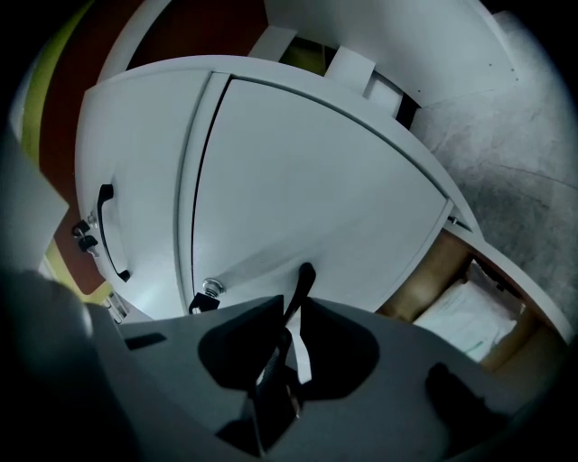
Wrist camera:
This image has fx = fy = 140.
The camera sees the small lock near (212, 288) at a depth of 102 millimeters.
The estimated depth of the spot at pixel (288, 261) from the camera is 92 millimeters.
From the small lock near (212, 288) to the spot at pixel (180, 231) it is 54 millimeters.
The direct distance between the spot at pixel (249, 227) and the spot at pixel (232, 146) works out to 48 millimeters.
